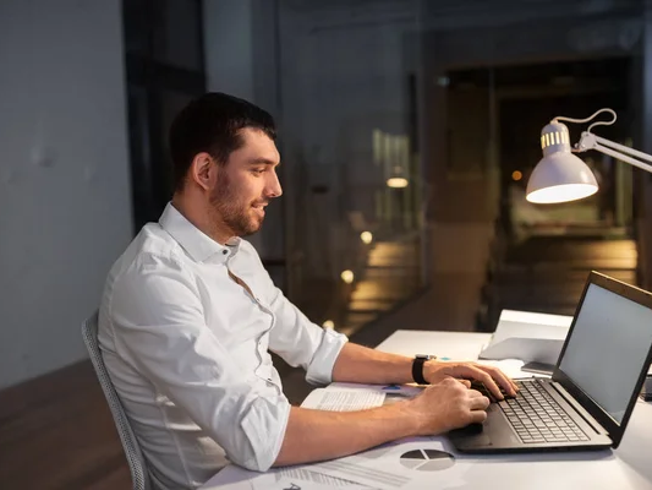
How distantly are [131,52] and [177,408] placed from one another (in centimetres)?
254

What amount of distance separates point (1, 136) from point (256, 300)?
1.70 meters

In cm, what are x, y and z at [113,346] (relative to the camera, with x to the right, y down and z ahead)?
(-40, 19, 125)

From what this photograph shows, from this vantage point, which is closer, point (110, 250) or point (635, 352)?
point (635, 352)

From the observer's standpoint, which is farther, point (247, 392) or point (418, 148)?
point (418, 148)

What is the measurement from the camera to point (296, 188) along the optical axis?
4.07 metres

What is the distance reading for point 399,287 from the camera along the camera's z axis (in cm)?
413

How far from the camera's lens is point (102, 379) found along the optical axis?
1248mm

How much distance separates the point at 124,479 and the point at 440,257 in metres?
2.06

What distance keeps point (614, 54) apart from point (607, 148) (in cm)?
205

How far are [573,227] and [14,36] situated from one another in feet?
9.11

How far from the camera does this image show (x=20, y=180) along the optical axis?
2.71 meters

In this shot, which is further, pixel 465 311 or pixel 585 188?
pixel 465 311

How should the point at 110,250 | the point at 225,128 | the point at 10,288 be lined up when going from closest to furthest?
the point at 225,128 < the point at 10,288 < the point at 110,250

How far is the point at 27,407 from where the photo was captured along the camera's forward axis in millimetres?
2789

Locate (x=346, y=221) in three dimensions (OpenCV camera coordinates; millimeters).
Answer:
(131, -150, 4158)

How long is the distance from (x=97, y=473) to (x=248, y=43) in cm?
246

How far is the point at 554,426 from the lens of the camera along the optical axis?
45.4 inches

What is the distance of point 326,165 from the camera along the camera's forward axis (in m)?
4.08

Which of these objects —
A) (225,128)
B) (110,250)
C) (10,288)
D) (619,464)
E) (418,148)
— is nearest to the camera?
(619,464)

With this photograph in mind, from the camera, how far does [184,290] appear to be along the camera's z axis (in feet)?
3.89

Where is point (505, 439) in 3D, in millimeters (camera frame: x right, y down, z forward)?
(305, 329, 1114)

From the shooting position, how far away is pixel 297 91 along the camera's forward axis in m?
3.95
